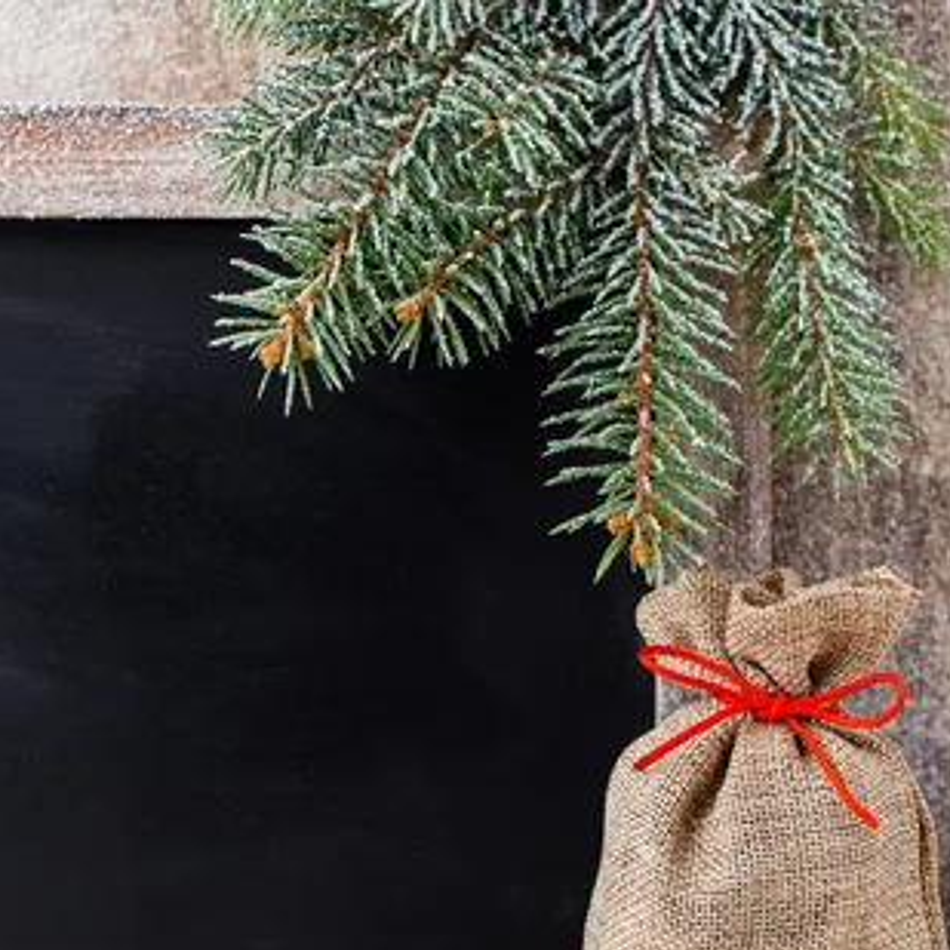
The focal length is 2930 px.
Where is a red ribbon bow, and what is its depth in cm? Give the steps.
Position in the image: (770, 708)
Edge pixels: (637, 659), (890, 720)
Span in the image = sqrt((890 - 637)**2 + (720 - 659)**2) = 260 px
Real span ~ 7.1 cm
Depth = focal length * real span / span in the image = 2930 * 7.1 / 260 = 80.0 cm
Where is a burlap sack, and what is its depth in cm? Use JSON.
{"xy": [757, 942], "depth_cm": 77.9}
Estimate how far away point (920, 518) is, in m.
0.890
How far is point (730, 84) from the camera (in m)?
0.822
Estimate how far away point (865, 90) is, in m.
0.832
